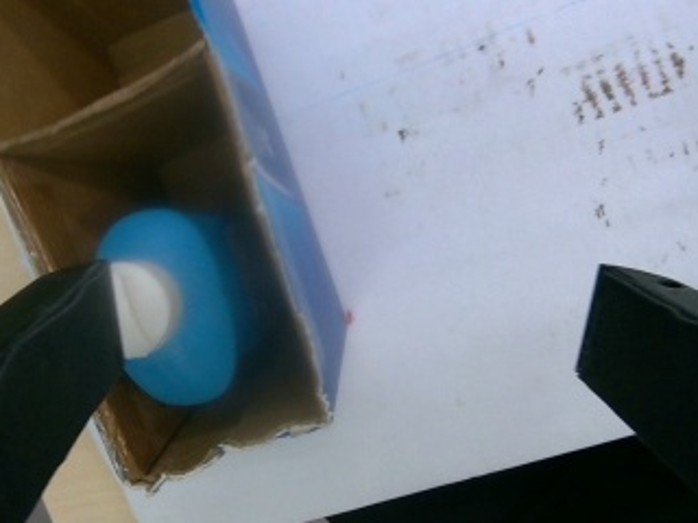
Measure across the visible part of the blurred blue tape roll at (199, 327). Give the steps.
Real span ~ 8.1 cm
Opposite edges: (156, 208), (201, 402)
Span in pixels = sqrt((201 - 156)**2 + (402 - 208)**2) = 199 px
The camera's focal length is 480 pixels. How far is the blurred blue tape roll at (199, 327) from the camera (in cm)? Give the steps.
Depth = focal length * real span / span in pixels = 480 * 8.1 / 199 = 19.5 cm
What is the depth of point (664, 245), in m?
0.320
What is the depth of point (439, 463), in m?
0.354
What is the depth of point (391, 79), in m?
0.323
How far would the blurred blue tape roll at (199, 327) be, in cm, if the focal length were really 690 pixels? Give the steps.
Depth = focal length * real span / span in pixels = 690 * 8.1 / 199 = 28.1 cm
